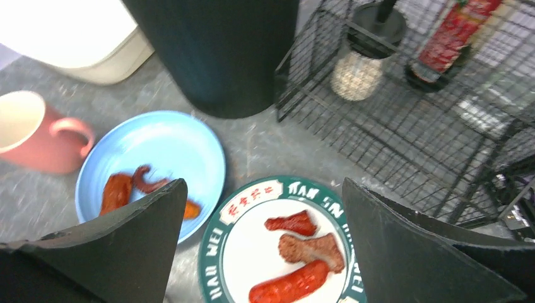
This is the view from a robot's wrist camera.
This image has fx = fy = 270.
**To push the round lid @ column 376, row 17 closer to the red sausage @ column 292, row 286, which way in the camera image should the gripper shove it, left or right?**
left

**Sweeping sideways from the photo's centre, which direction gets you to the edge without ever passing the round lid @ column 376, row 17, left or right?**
left

